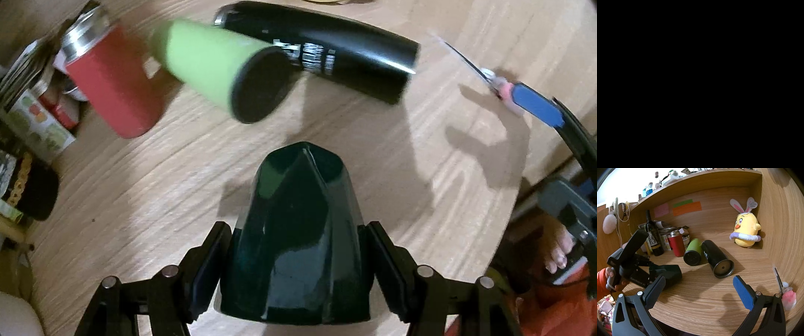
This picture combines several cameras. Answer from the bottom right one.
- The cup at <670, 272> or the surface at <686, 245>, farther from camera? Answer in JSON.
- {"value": "surface at <686, 245>"}
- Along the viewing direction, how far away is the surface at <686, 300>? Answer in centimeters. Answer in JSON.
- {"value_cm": 17.3}
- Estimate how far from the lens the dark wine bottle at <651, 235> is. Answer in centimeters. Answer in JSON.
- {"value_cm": 39.8}
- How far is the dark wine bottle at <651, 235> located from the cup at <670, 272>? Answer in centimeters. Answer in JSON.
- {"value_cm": 31.7}
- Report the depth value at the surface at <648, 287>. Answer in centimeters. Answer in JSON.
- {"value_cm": 7.4}
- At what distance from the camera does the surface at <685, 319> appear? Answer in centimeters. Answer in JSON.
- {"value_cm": 12.5}
